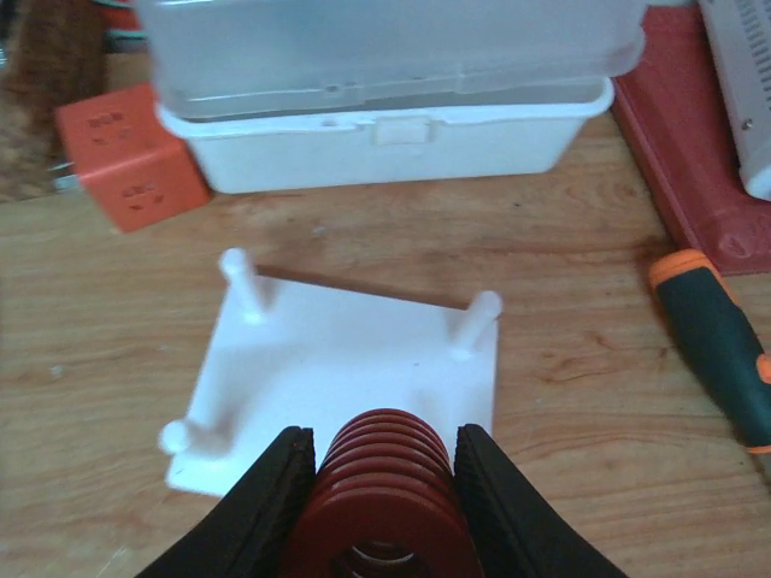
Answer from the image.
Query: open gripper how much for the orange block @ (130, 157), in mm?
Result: approx. 54 mm
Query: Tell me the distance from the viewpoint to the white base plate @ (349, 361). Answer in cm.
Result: approx. 25.9 cm
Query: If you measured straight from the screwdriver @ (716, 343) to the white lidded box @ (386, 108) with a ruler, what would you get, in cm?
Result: approx. 22.9 cm
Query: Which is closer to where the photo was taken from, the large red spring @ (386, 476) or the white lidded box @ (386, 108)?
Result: the large red spring
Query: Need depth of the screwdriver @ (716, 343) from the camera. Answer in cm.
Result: approx. 26.2 cm
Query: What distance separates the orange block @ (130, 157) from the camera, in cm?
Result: approx. 25.5 cm
